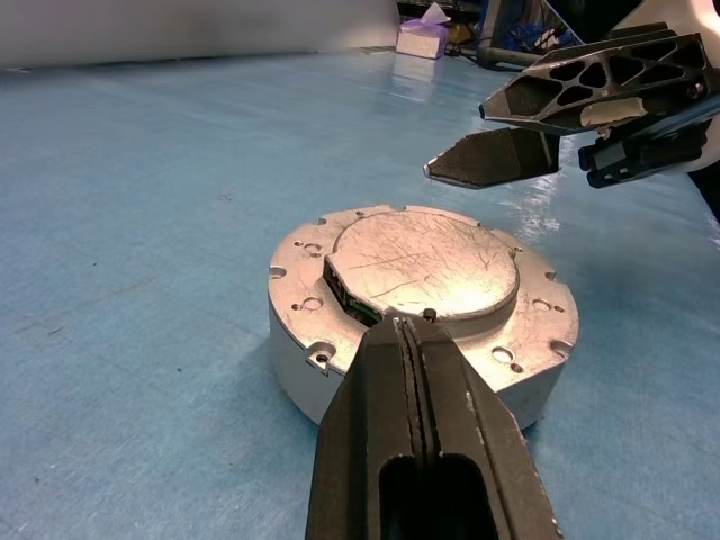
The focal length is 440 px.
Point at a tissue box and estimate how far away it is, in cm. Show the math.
Location: (423, 39)
Opposite edges: (398, 33), (446, 43)
Size in pixels = √((446 − 398)² + (43 − 33)²) = 49 px
Real size ≈ 10.6 cm
Depth = focal length × real size ÷ size in pixels = 440 × 10.6 ÷ 49 = 95.2 cm
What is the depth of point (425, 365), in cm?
7.5
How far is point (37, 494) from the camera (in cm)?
10.5
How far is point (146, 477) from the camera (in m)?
0.112
